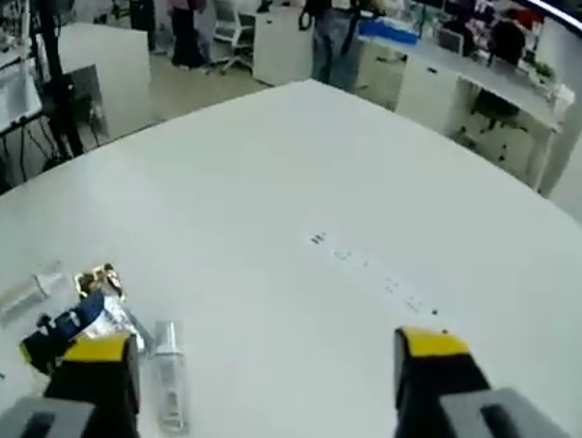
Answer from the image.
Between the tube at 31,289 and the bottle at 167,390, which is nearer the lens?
bottle
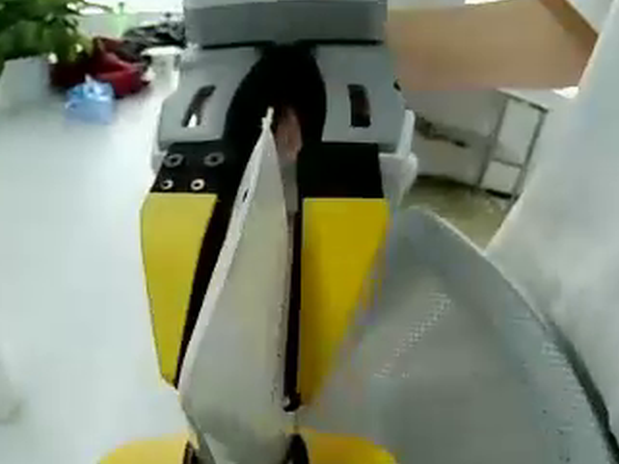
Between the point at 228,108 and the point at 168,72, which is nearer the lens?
point at 228,108
